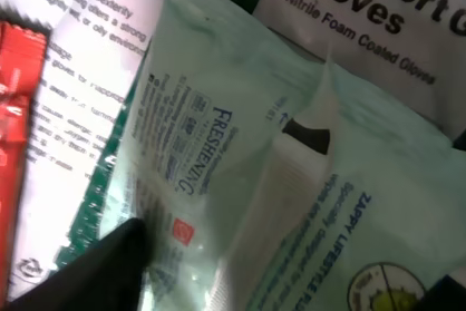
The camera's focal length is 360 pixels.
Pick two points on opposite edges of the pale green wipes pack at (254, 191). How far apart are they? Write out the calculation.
Real span ≈ 7.5 cm
Endpoints: (126, 123), (431, 285)
Span in the image = √((431 - 126)² + (285 - 123)²) = 345 px
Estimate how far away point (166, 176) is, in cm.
8.3
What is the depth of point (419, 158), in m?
0.074
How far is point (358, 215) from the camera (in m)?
0.067
